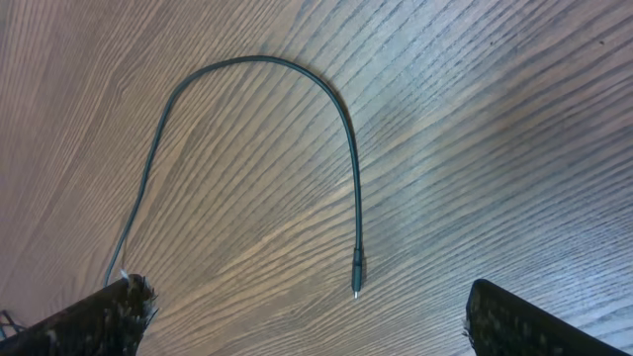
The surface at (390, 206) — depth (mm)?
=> About 241 millimeters from the camera.
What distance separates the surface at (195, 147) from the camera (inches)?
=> About 11.8 inches from the camera.
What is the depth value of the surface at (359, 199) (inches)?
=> Somewhere near 9.8 inches.
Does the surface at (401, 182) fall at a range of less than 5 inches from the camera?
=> No
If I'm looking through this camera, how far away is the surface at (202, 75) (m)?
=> 0.275 meters.
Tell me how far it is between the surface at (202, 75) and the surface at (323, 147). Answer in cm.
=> About 12.5 centimeters, straight-line.
